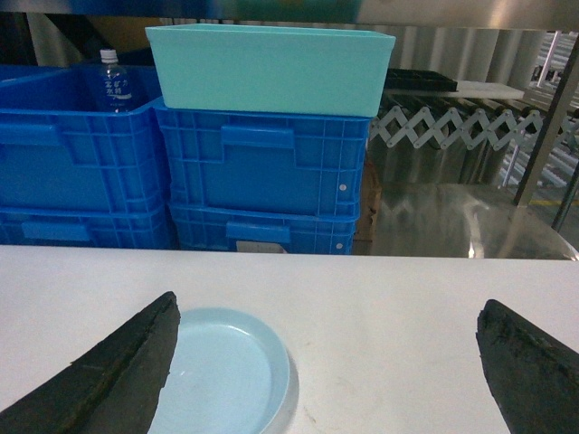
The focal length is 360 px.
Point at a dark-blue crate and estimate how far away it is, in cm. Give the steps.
Location: (233, 160)
Endpoints: (168, 151), (361, 169)
Apparent size = sqrt((361 - 168)^2 + (169 - 151)^2) = 194 px
Actual size: about 29.5 cm
Depth = focal length * actual size / apparent size = 360 * 29.5 / 194 = 54.7 cm
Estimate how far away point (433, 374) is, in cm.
38.7
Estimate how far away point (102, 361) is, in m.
0.071
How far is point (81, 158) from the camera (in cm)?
51.8
